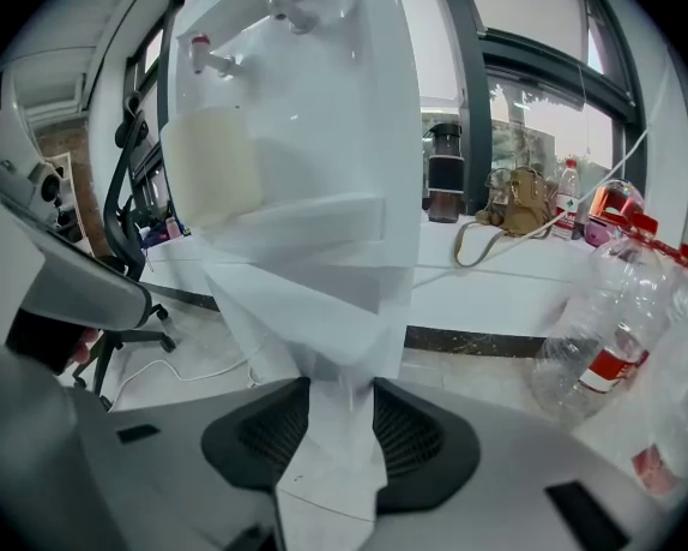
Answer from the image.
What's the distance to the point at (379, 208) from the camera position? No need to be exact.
Depth: 13 centimetres.
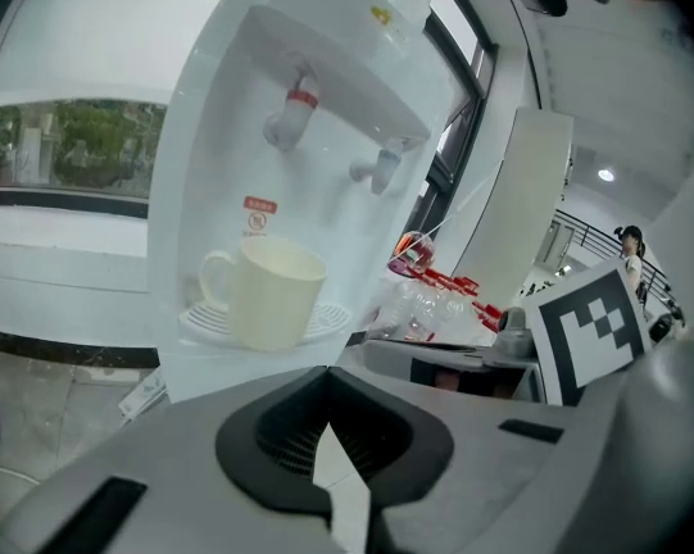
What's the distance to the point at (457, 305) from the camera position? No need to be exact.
Depth: 83 centimetres.
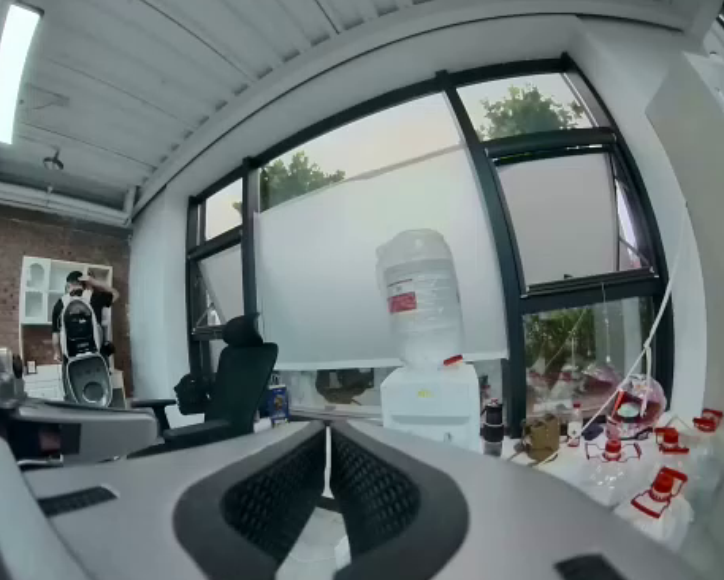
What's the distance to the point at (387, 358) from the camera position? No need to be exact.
Depth: 138 centimetres.
